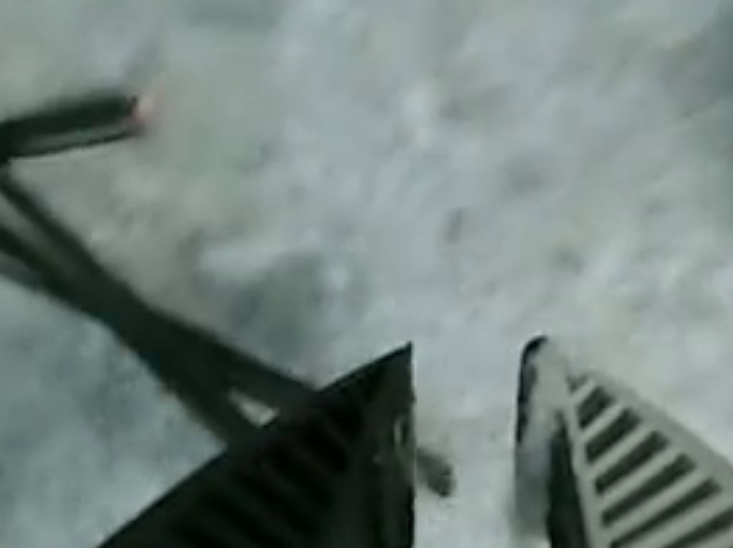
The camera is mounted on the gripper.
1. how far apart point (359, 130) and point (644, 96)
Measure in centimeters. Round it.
3 centimeters
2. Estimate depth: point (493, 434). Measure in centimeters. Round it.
17 centimeters
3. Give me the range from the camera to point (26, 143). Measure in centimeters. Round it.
14 centimeters
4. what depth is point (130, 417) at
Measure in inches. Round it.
6 inches
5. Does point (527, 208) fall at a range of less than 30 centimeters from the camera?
Yes
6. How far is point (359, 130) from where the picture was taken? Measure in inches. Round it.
6 inches
